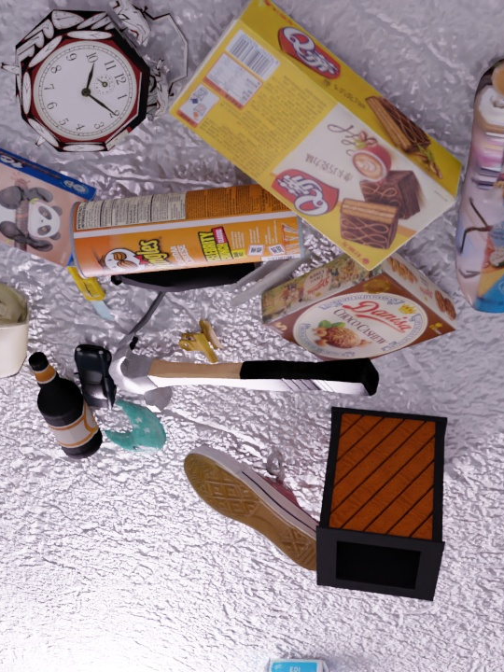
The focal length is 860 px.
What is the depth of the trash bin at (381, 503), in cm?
104.6
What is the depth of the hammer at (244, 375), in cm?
96.8
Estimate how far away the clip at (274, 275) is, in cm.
89.8
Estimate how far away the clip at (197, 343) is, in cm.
101.0
